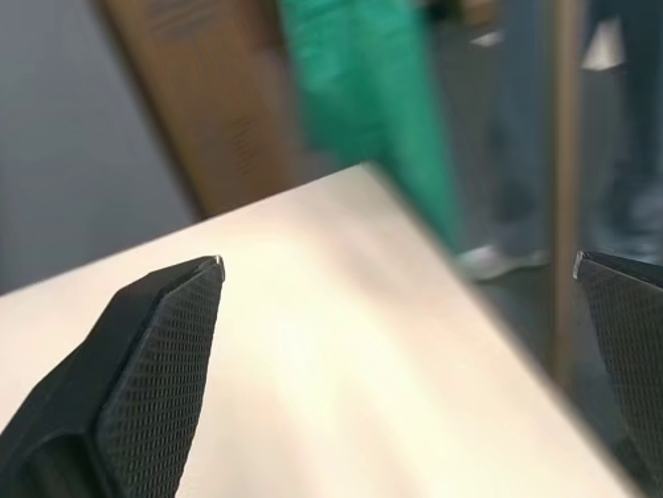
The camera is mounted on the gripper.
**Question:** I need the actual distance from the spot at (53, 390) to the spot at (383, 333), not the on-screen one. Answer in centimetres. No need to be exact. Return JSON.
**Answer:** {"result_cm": 29}

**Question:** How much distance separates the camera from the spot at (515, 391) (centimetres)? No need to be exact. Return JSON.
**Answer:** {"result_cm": 28}

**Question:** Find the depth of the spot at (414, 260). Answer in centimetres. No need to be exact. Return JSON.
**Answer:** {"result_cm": 39}

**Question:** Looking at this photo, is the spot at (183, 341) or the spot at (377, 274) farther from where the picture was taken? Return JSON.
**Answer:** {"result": "spot at (377, 274)"}

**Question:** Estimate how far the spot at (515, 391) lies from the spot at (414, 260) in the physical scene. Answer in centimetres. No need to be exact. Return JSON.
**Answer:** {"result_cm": 13}

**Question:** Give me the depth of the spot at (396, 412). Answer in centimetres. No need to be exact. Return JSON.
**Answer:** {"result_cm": 29}

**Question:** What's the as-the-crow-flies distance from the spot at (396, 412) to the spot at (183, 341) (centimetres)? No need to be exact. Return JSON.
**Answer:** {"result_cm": 23}

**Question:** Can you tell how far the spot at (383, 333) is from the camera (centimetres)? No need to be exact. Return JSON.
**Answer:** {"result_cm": 34}

